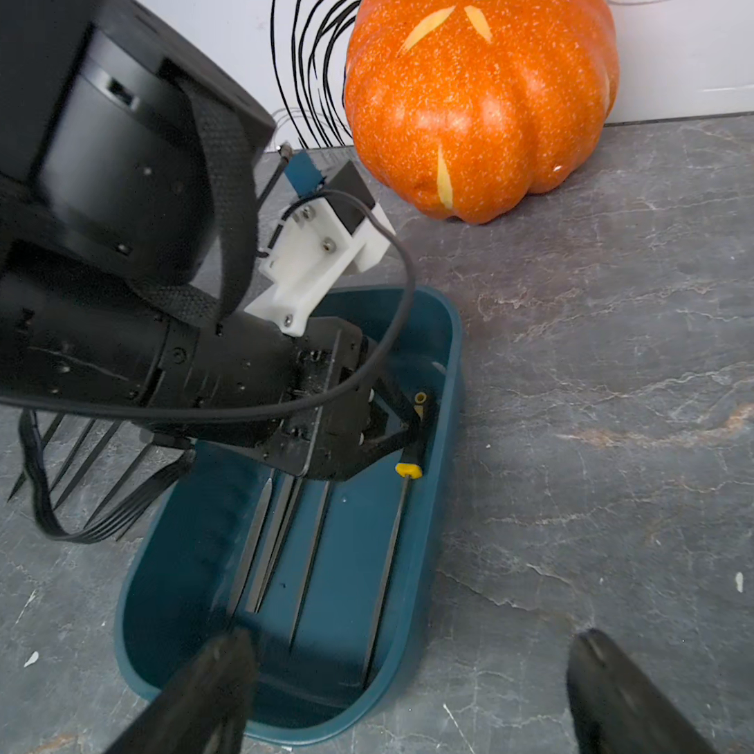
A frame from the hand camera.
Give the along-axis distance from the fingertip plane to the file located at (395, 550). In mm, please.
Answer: Around 149 millimetres forward.
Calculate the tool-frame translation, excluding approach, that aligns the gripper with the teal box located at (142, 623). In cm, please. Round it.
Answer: Shift 14 centimetres left and 13 centimetres down.
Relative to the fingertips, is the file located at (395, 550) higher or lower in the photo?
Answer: In the photo, the file located at (395, 550) appears higher than the fingertips.
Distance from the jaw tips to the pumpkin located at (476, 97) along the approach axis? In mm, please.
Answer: Roughly 320 millimetres.
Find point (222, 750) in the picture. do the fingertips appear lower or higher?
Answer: In the picture, the fingertips appear higher than point (222, 750).
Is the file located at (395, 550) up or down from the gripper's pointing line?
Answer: Shift down.
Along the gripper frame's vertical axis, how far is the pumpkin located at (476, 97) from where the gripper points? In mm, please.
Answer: Move the gripper 113 millimetres up.
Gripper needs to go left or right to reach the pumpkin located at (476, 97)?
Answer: Right.
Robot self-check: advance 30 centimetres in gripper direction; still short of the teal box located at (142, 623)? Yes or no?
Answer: No
